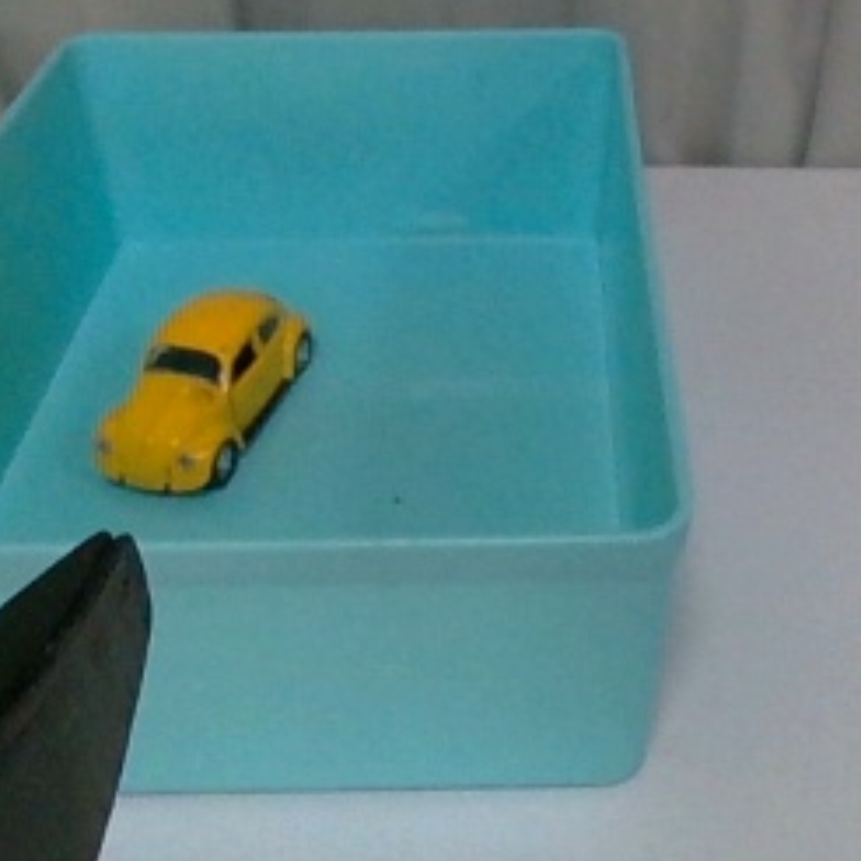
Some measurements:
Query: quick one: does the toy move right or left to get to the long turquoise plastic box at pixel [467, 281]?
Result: right
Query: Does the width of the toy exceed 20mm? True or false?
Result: True.
